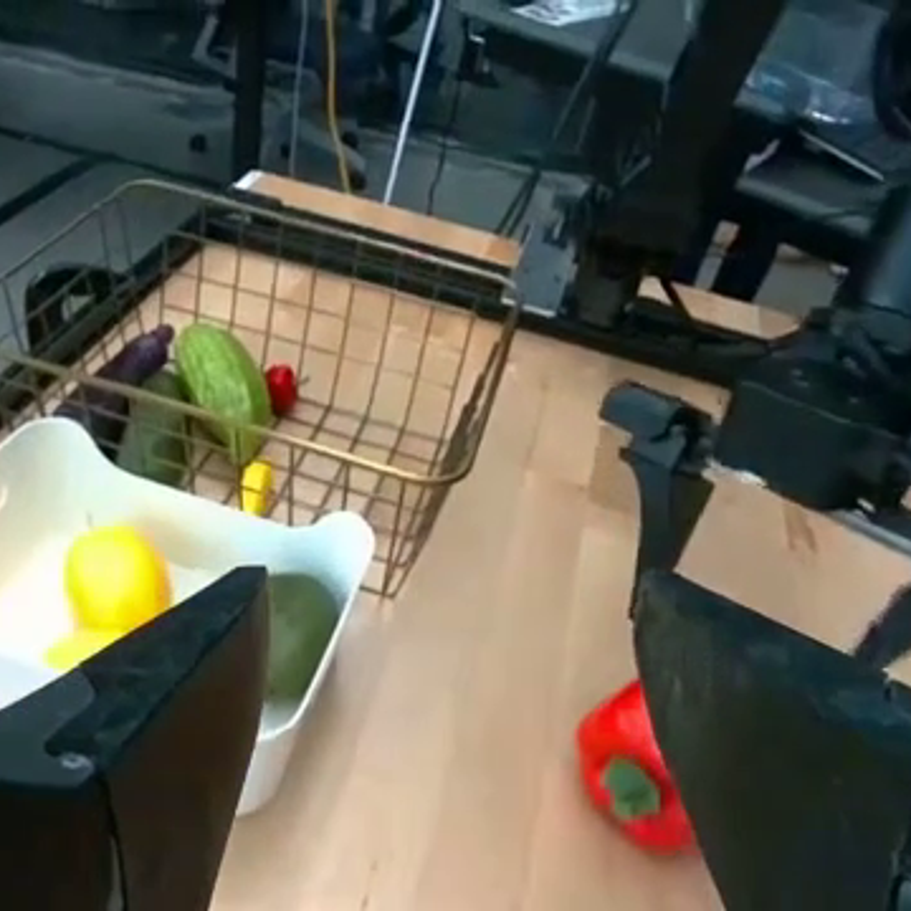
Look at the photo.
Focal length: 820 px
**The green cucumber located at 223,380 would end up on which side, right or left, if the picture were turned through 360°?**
Left.

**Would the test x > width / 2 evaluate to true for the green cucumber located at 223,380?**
No.

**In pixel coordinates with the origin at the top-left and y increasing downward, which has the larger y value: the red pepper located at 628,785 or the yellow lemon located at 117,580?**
The red pepper.

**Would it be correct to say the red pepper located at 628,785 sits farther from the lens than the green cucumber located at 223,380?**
No.

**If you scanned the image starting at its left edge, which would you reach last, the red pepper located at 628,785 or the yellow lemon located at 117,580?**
The red pepper.

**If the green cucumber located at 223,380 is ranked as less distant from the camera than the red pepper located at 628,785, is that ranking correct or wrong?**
Wrong.

